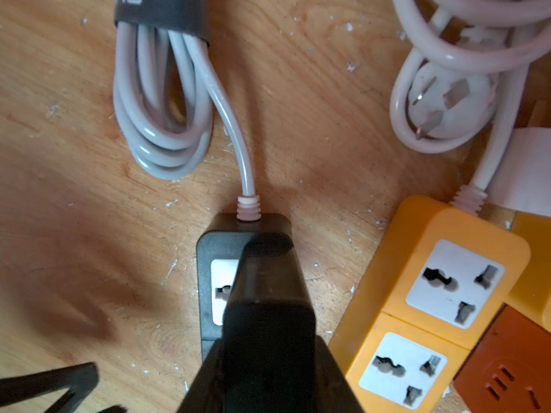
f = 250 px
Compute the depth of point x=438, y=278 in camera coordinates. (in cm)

About 12.6 cm from the camera.

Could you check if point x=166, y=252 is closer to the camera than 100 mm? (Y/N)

N

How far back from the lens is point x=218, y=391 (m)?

It's 0.075 m away.

